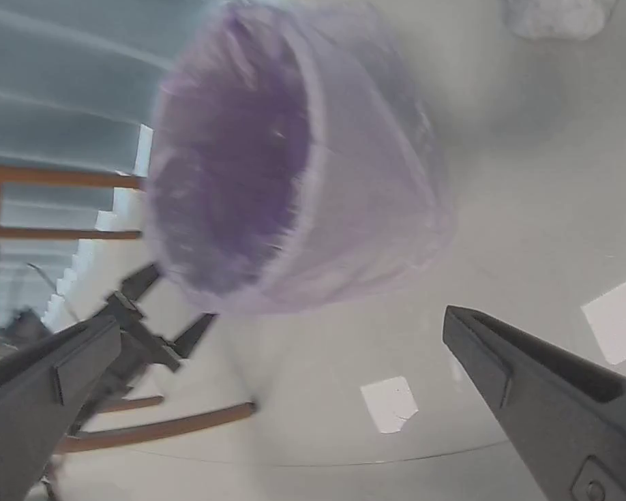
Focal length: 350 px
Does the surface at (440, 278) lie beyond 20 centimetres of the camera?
yes

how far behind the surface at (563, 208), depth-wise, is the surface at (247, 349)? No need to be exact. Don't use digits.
thirty-three centimetres

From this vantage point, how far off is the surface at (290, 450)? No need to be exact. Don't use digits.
fifty-seven centimetres

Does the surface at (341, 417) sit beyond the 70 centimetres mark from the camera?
no

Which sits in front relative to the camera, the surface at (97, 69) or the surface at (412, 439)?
the surface at (412, 439)

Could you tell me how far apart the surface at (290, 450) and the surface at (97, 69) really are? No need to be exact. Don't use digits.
seventy-seven centimetres

